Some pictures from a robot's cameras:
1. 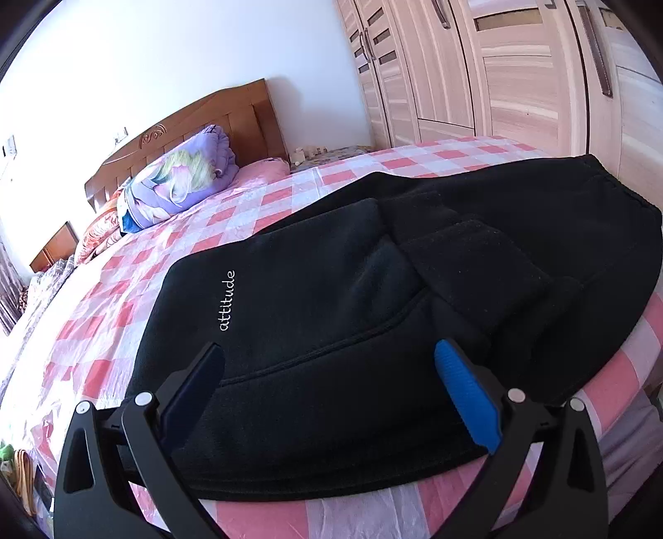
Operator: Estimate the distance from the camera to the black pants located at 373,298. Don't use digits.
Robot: Fifteen centimetres
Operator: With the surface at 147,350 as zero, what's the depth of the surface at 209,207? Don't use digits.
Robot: Thirty-seven centimetres
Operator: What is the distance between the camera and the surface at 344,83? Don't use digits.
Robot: One hundred forty-four centimetres
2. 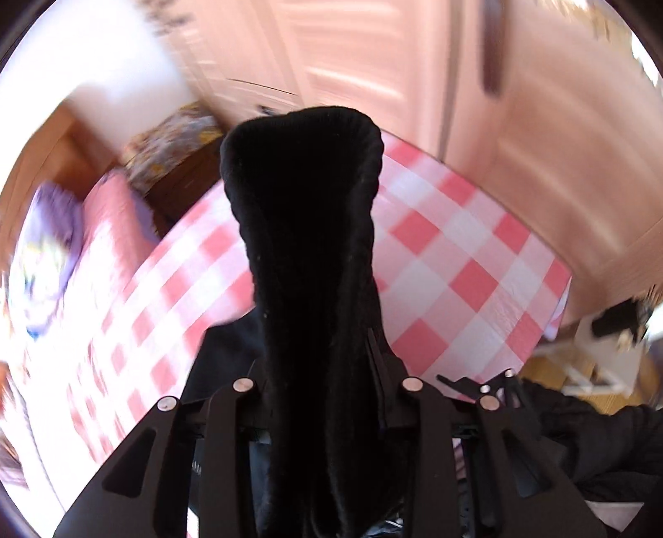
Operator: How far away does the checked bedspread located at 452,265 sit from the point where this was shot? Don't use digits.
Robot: Thirty-two centimetres
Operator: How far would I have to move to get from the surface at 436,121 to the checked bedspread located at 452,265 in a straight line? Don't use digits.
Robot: Twenty-three centimetres
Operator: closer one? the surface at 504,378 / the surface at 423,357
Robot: The surface at 504,378
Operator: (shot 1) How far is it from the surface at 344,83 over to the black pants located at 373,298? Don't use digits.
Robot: One hundred eighty-six centimetres
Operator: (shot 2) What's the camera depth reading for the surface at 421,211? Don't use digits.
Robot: Thirty-six centimetres
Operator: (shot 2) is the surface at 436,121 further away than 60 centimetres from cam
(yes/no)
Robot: No
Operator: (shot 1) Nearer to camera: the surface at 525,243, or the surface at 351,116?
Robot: The surface at 525,243
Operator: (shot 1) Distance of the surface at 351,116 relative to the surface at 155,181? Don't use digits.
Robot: One hundred thirty-six centimetres
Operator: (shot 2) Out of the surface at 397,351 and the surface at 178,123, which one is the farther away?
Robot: The surface at 178,123
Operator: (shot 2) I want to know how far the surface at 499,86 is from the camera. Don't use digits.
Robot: Twenty centimetres
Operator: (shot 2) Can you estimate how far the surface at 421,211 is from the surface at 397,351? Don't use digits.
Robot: Twenty centimetres
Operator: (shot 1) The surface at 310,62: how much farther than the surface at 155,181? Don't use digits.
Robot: Thirty-one centimetres
